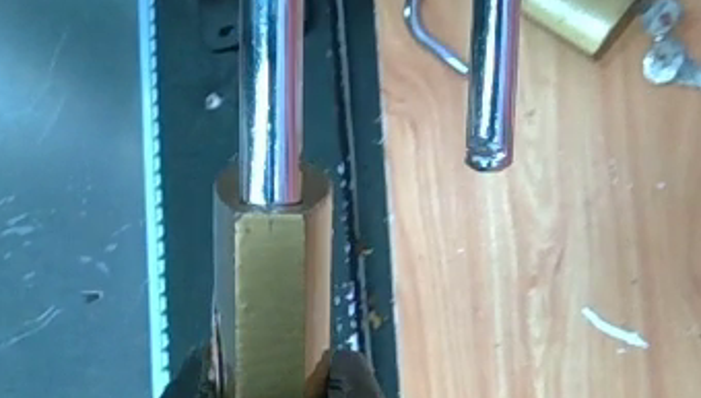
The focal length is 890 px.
Operator: Not the pixel distance, the real one: how far is the spot at 52,273 from the spot at 493,199?
Robot: Approximately 28.1 cm.
Operator: The spot at 52,273 vs the spot at 493,199, which is nearer the lens?
Robot: Closer: the spot at 493,199
Operator: How do the spot at 250,291 and the spot at 510,192 compare, which is closer to the camera?
Robot: the spot at 250,291
Operator: Where along the depth axis is the spot at 444,316, counting from the camera?
Robot: Approximately 46.1 cm.
